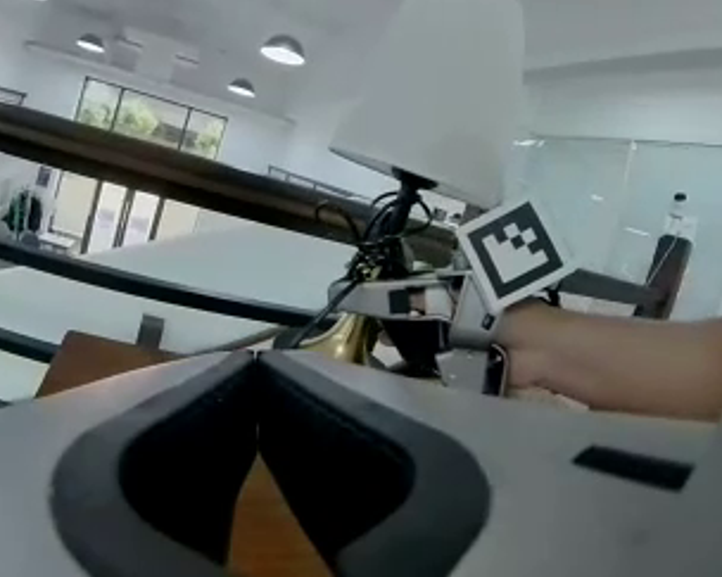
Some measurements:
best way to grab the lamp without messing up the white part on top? Grip the stem or base gently
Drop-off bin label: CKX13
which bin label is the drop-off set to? CKX13
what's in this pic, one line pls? A tilted wrist-camera view of a white-shaded lamp in a bright room, with a person's arm and a marker-tagged device beside it.
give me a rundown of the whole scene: A lamp with a white shade stands on a pale surface, with dark cables bunched around its stem and a forearm coming in from the right next to a device carrying a square black-and-white marker. Dark gripper fingers fill the bottom of the view. Behind is a bright room with dome ceiling lights, windows on the left and glass panels on the right.
What's the camera depth reading for the point at (440, 81)? It's roughly 25.5 cm from the lens.
